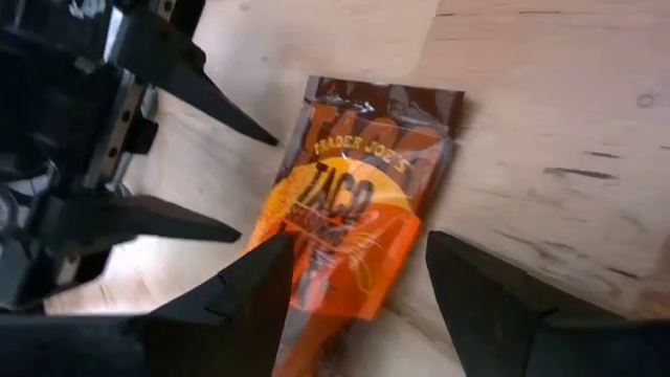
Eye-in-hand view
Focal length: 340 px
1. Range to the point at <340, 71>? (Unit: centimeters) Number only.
13.8
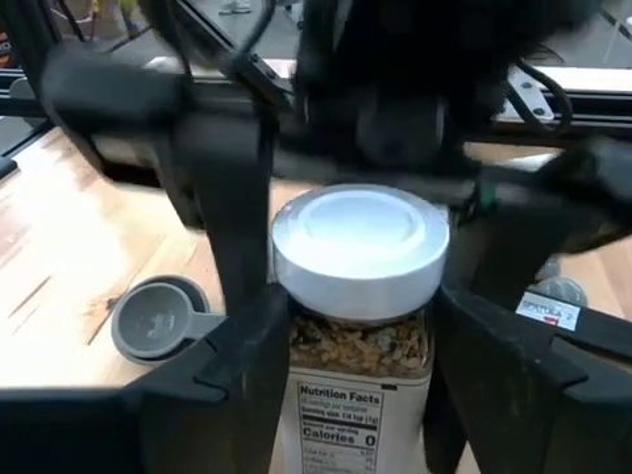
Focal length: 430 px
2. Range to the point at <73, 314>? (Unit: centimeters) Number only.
23.1
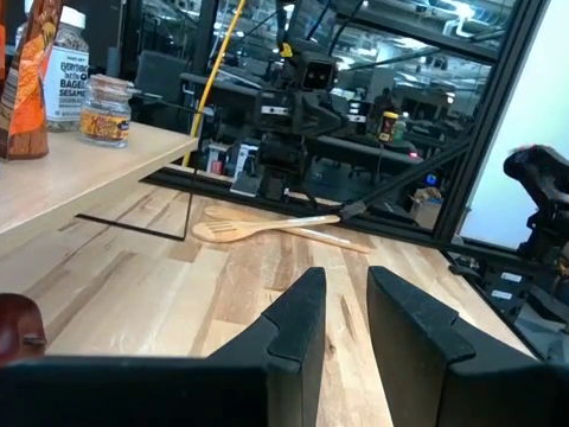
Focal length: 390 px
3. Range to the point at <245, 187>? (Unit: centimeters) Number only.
79.2
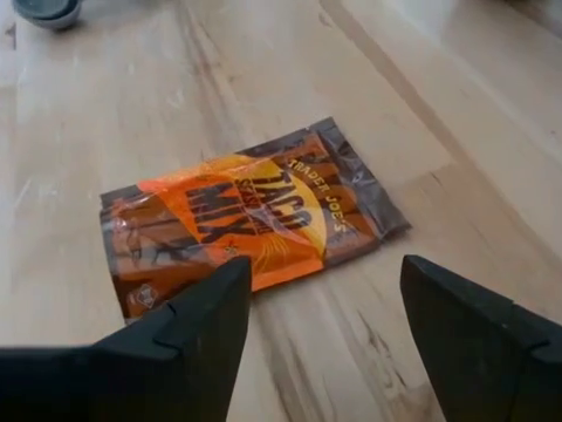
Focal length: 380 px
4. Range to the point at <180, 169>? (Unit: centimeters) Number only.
20.6
